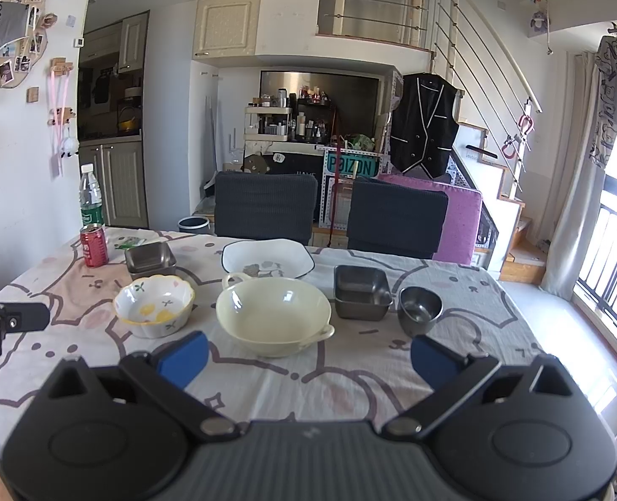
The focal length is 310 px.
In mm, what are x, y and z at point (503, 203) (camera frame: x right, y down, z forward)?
(1527, -386, 2107)

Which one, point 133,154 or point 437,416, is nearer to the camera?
point 437,416

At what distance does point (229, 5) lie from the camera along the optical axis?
66.33 inches

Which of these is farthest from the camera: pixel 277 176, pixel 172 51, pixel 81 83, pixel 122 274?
pixel 81 83

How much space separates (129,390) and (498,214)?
2.611 metres

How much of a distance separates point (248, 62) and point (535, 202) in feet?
9.421

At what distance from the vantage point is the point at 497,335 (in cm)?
52.3

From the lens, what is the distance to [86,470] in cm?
3.4

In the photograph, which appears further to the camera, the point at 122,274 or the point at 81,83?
the point at 81,83

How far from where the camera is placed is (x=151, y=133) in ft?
7.042

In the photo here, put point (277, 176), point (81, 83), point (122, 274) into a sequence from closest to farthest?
point (122, 274) → point (277, 176) → point (81, 83)

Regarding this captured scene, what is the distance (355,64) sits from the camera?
1.962 meters

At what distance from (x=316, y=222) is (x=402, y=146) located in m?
0.858

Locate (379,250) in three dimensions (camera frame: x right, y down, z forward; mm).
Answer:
(296, 1, 1300)

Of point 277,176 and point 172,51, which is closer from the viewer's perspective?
point 277,176

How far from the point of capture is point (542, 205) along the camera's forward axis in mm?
2455

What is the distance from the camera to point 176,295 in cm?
54.9

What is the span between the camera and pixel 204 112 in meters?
2.313

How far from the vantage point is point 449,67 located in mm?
1765

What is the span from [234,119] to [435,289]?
246.3 cm

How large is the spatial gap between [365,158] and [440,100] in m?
0.694

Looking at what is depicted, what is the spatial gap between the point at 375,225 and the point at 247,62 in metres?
1.805

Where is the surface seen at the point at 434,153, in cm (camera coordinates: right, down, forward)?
(86.0, -67.5, 197.0)
